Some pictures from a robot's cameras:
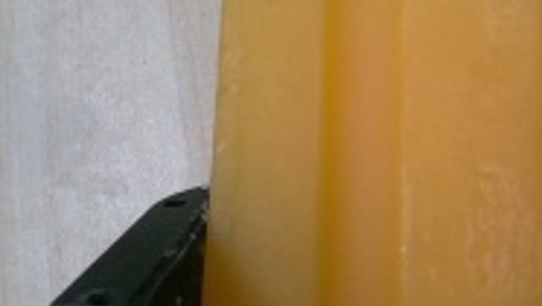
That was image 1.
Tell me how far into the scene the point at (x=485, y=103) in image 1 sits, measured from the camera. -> about 8.1 centimetres
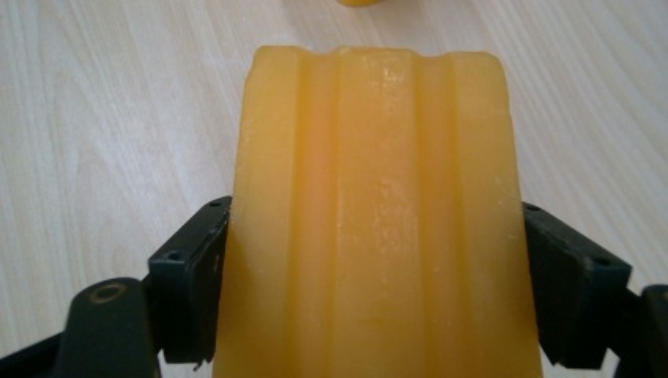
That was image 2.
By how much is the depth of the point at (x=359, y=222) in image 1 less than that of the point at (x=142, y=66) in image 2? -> 9.3 centimetres
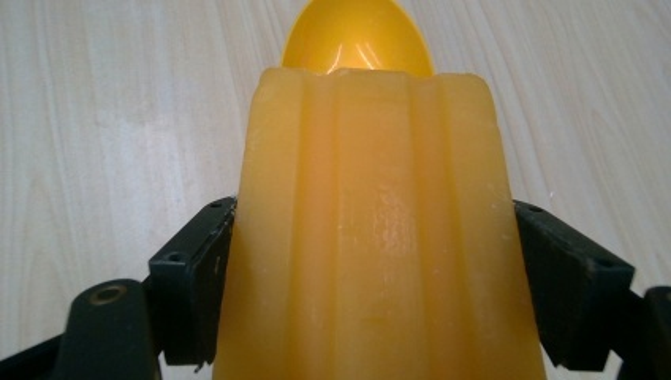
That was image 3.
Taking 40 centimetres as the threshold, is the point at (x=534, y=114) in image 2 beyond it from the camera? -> no
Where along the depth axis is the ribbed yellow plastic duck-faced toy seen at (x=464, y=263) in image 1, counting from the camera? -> about 7.7 centimetres
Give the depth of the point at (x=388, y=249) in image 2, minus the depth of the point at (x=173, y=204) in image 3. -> -12.3 centimetres
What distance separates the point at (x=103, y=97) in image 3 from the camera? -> about 20.9 centimetres
